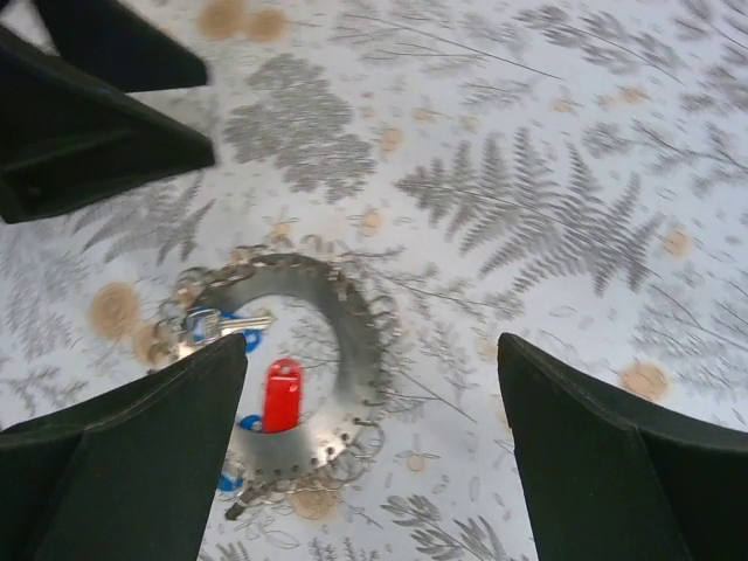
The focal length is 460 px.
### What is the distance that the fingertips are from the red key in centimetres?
Estimated at 15.5 cm.

